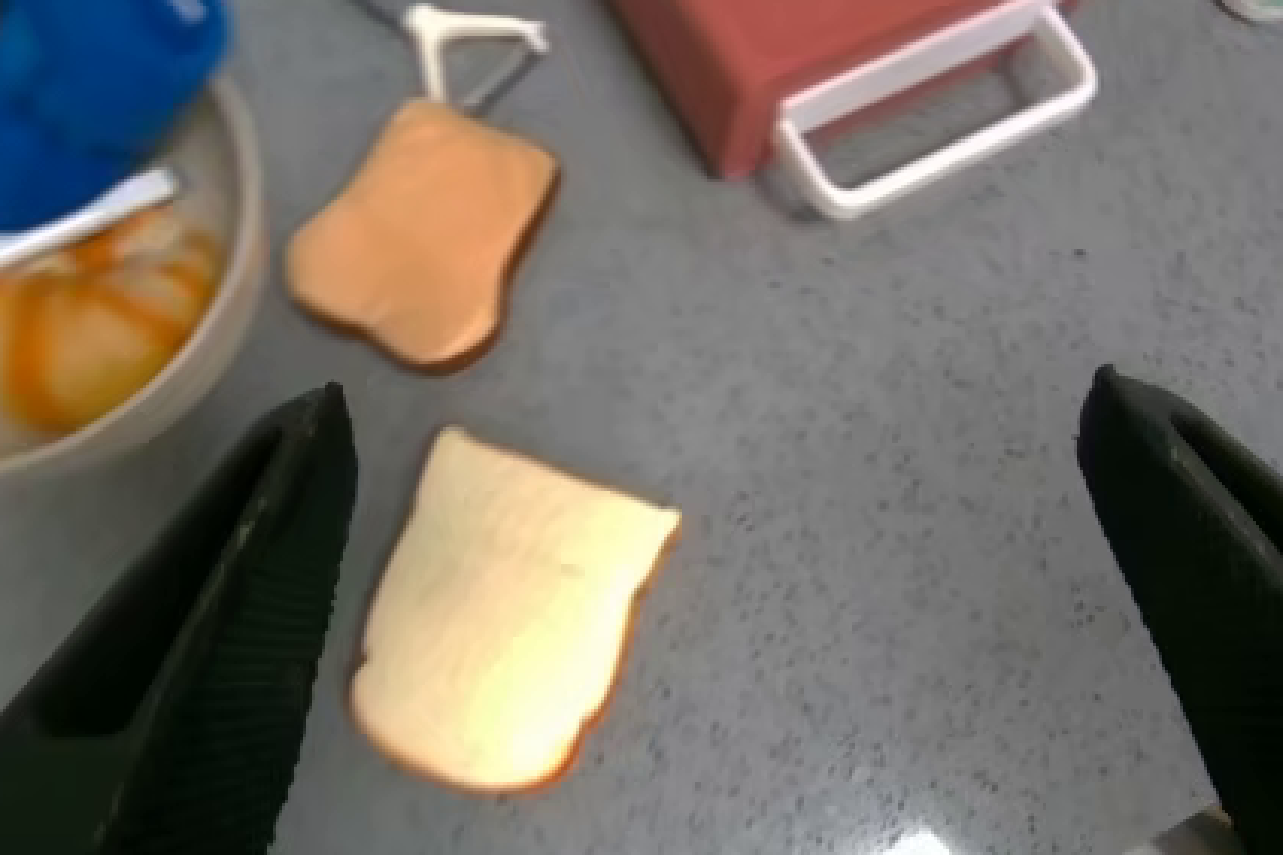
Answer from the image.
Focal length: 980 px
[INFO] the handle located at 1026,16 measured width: 60 millimeters
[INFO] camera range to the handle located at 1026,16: 452 millimeters
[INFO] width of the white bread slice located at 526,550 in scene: 100 millimeters
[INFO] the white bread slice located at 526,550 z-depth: 400 millimeters
